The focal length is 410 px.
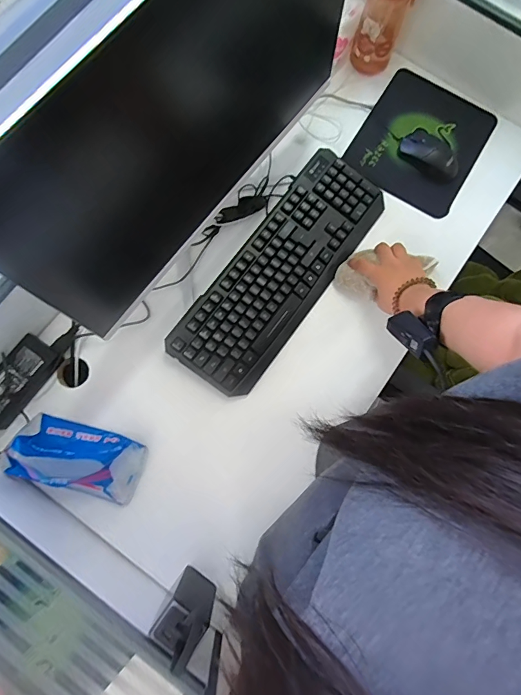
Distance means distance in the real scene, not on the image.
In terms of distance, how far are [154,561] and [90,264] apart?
556mm

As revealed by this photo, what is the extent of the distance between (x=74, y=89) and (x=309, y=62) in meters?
0.426

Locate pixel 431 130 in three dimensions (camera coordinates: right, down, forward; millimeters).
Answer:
(322, -408, 768)

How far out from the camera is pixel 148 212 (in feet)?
2.843

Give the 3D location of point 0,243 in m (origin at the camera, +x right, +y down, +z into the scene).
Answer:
(-0.442, -0.177, 0.695)

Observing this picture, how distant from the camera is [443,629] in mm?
186

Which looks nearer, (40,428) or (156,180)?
(40,428)

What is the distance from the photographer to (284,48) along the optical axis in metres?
0.737

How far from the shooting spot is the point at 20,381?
61.4cm

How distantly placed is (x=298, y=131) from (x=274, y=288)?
0.314 m

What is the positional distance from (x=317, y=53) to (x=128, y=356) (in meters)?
0.634

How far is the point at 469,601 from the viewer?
186 mm

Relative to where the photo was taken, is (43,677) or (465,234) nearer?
(43,677)

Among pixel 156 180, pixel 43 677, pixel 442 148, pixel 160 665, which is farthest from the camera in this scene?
pixel 156 180

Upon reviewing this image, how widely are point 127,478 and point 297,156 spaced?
2.001ft

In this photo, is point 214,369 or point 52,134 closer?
point 214,369

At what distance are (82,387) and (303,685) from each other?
0.551 m

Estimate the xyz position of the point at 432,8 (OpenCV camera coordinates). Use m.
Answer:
(0.300, -0.590, 0.709)

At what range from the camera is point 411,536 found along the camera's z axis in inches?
8.77

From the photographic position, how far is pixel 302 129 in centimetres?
74.6

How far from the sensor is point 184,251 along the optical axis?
0.687m

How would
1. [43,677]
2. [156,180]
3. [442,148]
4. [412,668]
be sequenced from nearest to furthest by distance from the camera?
[412,668] → [43,677] → [442,148] → [156,180]

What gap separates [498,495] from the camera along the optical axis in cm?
19.3
